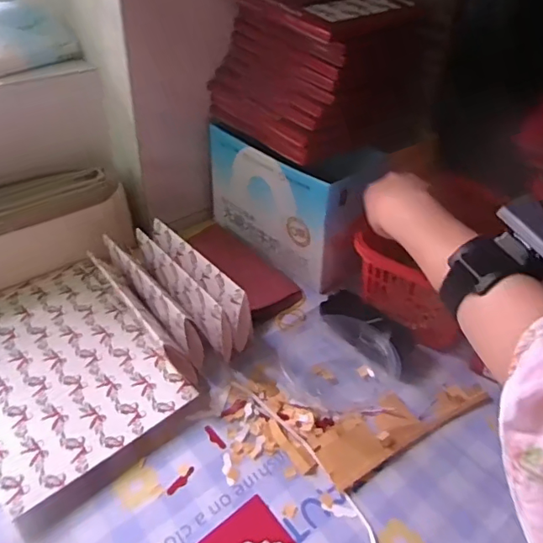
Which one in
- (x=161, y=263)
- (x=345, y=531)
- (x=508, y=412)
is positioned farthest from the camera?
(x=161, y=263)

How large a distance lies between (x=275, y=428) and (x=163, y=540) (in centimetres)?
12.8

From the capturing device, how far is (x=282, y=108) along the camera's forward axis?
573 millimetres

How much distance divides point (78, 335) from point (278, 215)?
26.8 centimetres

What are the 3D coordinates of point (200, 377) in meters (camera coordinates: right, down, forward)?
(-0.072, 0.103, 0.542)

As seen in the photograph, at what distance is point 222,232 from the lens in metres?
0.739

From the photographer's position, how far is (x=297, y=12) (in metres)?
0.514

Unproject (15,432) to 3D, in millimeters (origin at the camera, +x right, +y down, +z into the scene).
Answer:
(-228, 138, 486)

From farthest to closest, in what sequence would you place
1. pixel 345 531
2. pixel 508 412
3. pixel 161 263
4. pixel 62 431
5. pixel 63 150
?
pixel 63 150 → pixel 161 263 → pixel 62 431 → pixel 345 531 → pixel 508 412

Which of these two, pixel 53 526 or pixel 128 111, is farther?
pixel 128 111

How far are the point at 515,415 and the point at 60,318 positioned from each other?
18.64 inches

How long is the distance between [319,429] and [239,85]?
0.414 m

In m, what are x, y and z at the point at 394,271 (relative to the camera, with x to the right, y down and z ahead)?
(0.131, -0.004, 0.541)

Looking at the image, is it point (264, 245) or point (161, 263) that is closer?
point (161, 263)

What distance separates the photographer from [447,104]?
1.317 metres

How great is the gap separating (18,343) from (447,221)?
0.454 meters

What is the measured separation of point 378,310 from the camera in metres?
0.599

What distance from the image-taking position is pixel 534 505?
11.88 inches

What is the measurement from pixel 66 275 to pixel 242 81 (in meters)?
0.328

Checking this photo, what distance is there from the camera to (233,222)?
2.413 feet

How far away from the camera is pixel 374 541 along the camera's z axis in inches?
17.08

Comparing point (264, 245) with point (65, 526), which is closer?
point (65, 526)

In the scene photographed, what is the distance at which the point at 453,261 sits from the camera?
36.8 centimetres
